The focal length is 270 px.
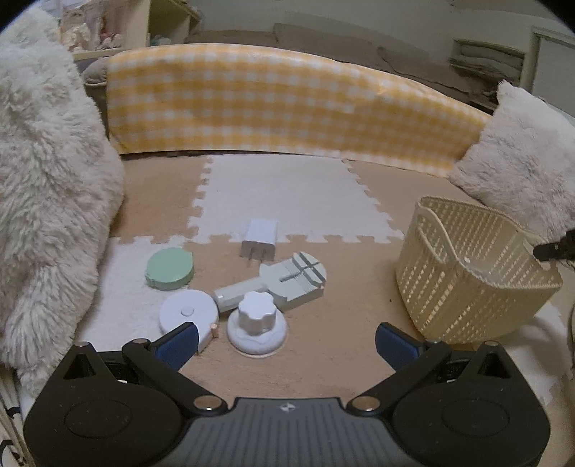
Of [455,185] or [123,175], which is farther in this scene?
[455,185]

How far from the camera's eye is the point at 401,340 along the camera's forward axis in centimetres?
10.7

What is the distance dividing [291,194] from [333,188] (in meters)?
0.083

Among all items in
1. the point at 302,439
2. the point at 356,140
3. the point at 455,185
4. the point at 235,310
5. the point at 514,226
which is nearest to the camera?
the point at 302,439

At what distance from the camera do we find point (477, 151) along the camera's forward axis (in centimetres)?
51.4

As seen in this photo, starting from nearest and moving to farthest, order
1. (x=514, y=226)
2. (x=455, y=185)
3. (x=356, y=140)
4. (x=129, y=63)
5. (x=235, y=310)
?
(x=235, y=310) → (x=514, y=226) → (x=129, y=63) → (x=356, y=140) → (x=455, y=185)

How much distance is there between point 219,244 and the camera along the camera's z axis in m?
0.305

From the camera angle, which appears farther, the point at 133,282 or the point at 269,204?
the point at 269,204

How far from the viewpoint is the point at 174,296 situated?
224mm

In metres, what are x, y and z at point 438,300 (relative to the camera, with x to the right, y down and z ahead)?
(0.130, 0.033, 0.201)

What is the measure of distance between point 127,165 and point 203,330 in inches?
17.28

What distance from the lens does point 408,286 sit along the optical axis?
25.3 cm

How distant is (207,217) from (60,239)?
0.201 m

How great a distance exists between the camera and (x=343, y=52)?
1242 mm

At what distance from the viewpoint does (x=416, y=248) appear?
0.769 feet

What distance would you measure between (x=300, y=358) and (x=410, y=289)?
129mm

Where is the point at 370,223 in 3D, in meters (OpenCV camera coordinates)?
(0.123, -0.056, 0.377)

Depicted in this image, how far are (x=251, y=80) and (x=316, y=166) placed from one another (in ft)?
0.711

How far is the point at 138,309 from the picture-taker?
0.222 metres

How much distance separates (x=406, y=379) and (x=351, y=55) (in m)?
1.802

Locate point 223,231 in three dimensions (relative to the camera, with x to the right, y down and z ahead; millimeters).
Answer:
(-77, -38, 324)

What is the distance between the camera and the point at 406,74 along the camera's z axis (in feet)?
4.276
